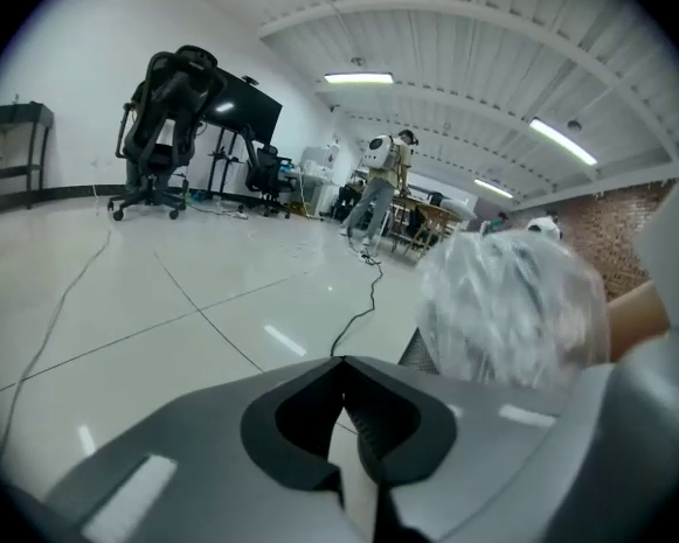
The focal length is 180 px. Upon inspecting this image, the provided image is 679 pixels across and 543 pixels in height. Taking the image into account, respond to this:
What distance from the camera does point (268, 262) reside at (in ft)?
2.634

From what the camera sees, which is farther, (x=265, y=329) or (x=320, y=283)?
(x=320, y=283)

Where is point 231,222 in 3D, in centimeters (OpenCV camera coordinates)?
(-86.9, -39.8, 129.0)

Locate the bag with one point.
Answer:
(507, 305)

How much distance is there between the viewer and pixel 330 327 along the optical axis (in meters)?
0.501

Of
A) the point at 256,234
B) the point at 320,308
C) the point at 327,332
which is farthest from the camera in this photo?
the point at 256,234

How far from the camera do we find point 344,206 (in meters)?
4.960

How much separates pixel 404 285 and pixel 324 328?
0.796 metres

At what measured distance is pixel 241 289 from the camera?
0.538 meters

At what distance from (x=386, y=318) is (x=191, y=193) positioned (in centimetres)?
285.7

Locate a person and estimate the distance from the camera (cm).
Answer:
(380,188), 208.9 cm

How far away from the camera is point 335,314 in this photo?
57.3 centimetres

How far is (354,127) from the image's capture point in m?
4.429

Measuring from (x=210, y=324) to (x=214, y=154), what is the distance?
254.6 centimetres

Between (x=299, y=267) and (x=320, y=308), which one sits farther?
(x=299, y=267)

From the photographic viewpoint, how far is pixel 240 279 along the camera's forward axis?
58.4cm

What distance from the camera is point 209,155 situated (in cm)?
179.6

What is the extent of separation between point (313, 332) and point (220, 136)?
114.16 inches

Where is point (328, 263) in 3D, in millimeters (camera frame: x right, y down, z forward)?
(-64, -50, 1066)
